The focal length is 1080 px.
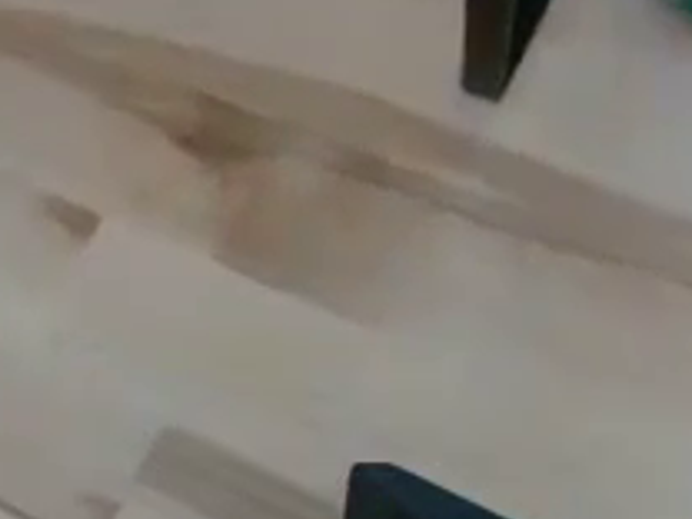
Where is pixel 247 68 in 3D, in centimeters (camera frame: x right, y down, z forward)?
(-2.9, -5.4, 31.5)

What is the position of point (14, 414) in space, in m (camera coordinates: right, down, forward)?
(-0.092, 0.043, 0.292)

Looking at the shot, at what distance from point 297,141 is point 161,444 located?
91mm

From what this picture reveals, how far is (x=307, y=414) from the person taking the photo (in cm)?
28.5

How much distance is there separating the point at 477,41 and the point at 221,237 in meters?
0.082

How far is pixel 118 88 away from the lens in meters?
0.317

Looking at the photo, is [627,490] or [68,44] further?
[68,44]

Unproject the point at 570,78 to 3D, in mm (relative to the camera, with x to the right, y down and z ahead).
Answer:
(55, -46, 304)

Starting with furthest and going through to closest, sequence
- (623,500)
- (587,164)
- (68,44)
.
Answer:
(68,44) > (587,164) > (623,500)

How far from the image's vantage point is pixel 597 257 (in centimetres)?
29.0

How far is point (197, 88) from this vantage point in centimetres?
31.4

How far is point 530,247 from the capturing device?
0.293m

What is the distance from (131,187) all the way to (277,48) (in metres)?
0.057

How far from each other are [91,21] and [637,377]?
0.592ft

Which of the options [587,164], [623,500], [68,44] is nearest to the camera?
[623,500]

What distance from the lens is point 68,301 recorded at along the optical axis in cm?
30.0

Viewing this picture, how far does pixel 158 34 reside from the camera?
0.320 m

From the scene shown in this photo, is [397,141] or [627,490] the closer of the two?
[627,490]

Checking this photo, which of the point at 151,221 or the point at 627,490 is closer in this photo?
the point at 627,490

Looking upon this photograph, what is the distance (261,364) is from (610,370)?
0.084m

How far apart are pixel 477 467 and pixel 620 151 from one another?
8.7 cm

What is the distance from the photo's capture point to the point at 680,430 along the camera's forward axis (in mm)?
277

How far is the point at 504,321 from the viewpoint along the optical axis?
288 millimetres
